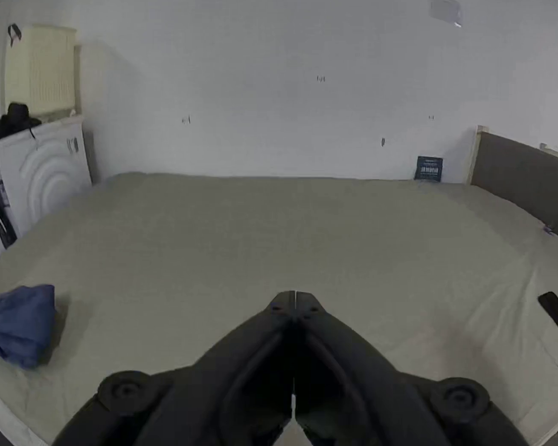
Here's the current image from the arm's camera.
Q1. Distance of the spot at pixel (201,144) from the lens? Use cm. Reply in plain English.
A1. Somewhere near 110.7 cm.

Q2. When you look at this photo, can you tell me which of the two, the spot at pixel (117,280) or the spot at pixel (143,121), is positioned farther away from the camera that took it? Reply in plain English.
A2. The spot at pixel (143,121) is further.

Q3. Find the depth of the spot at pixel (326,259). Use cm. Reply in plain English.
A3. Depth: 56.3 cm.

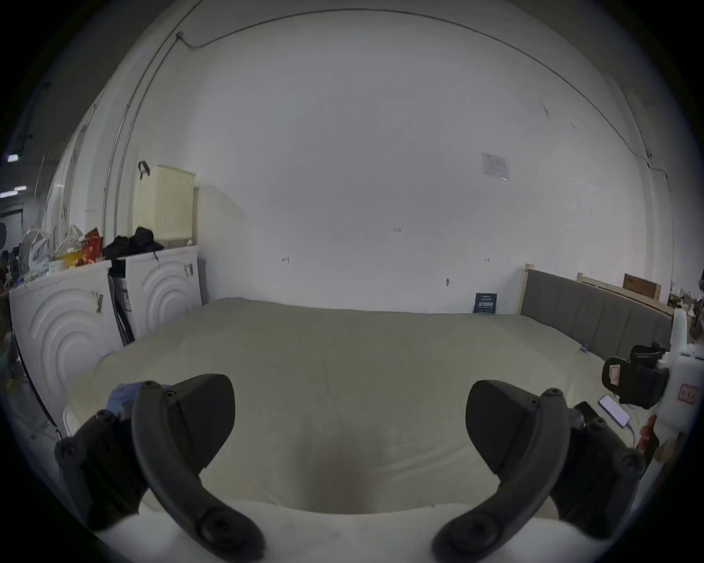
Q4. Distance of the spot at pixel (430,155) from the lens? Use cm. Reply in plain English.
A4. Somewhere near 103.4 cm.

Q5. When you look at this photo, can you tell me which of the two, the spot at pixel (256,179) or the spot at pixel (237,420), is positioned farther away from the camera that took it? Reply in plain English.
A5. The spot at pixel (256,179) is further.

Q6. Find the depth of the spot at pixel (395,253). Use cm. Reply in plain English.
A6. Depth: 116.0 cm.

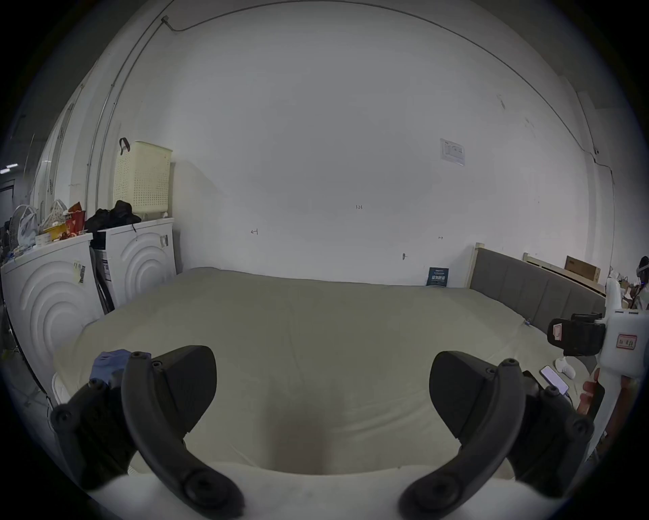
Q7. Distance of the spot at pixel (171,272) from the lens? Use cm. Reply in plain English.
A7. Somewhere near 103.5 cm.

Q8. When you look at this photo, can you tell me which of the two, the spot at pixel (251,145) or the spot at pixel (336,409), is positioned farther away from the camera that took it? Reply in plain English.
A8. The spot at pixel (251,145) is further.

Q9. Find the depth of the spot at pixel (420,276). Use cm. Reply in plain English.
A9. Depth: 123.8 cm.

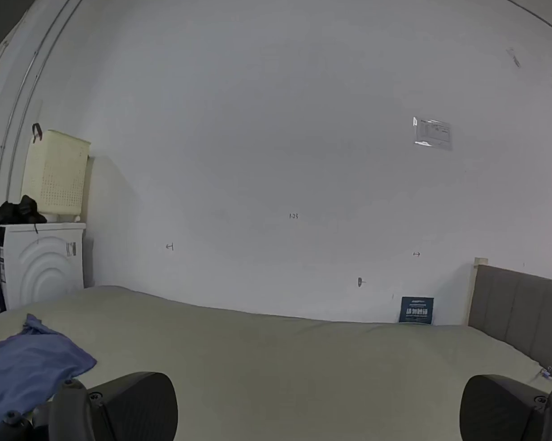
Q10. Distance of the spot at pixel (236,123) from the lens? Use cm. Reply in plain English.
A10. Somewhere near 126.6 cm.

Q11. When you look at this photo, can you tell me which of the two, the spot at pixel (316,438) or the spot at pixel (249,32), is positioned farther away from the camera that took it? Reply in plain English.
A11. The spot at pixel (249,32) is further.

Q12. Find the depth of the spot at pixel (357,193). Use cm. Reply in plain English.
A12. Depth: 114.7 cm.

